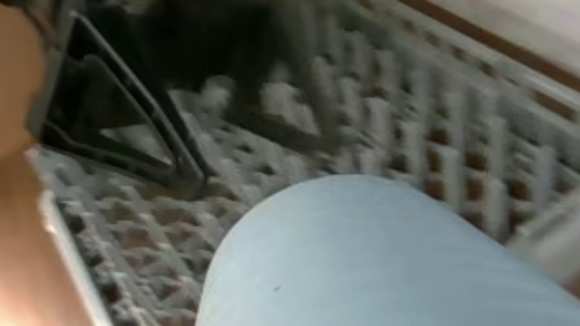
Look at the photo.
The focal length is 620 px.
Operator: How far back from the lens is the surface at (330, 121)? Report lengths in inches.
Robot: ~12 in
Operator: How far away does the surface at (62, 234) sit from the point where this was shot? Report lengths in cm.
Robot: ~74 cm
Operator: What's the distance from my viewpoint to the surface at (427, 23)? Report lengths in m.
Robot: ~0.73 m
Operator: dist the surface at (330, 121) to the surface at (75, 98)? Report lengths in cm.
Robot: ~13 cm
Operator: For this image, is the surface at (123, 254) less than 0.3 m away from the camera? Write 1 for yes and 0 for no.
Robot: 0
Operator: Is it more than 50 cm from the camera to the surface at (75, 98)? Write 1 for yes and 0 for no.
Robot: 0
